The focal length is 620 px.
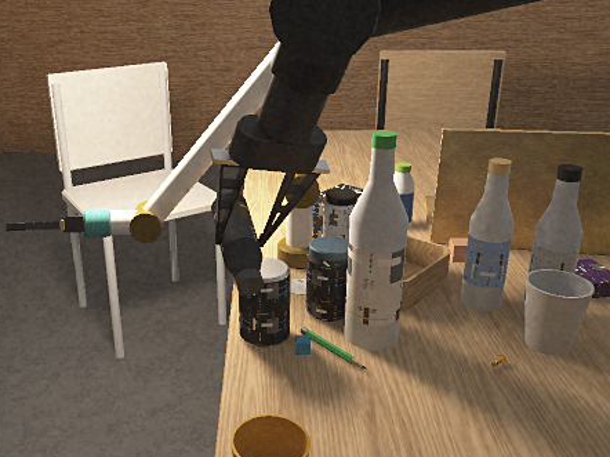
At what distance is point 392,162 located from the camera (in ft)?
2.699

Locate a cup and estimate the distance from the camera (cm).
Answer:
(555,312), 87.6 cm

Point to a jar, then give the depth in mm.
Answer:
(327, 278), 931 mm

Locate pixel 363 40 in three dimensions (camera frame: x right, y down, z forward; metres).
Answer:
(0.046, -0.150, 0.507)

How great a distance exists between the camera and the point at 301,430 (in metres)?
0.625

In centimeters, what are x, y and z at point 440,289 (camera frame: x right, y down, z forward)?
(22.0, 10.0, 107.5)

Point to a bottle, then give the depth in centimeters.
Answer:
(240, 246), 69.7 centimeters

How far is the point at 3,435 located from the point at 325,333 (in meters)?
1.135

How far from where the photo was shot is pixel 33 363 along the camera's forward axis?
1887 millimetres

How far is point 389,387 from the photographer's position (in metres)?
0.825

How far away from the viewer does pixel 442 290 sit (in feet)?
3.512

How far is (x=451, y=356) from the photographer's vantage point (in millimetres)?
895

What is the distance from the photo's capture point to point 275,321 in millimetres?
878

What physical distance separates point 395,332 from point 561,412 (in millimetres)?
218

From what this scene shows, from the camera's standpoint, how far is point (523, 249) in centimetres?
122.5
